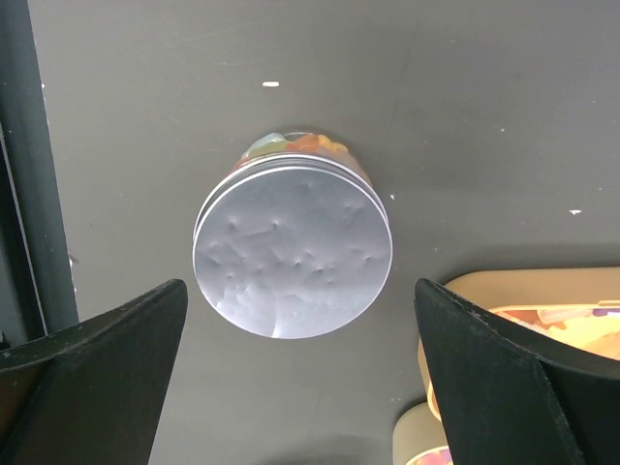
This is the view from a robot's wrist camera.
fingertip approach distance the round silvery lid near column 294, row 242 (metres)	0.017
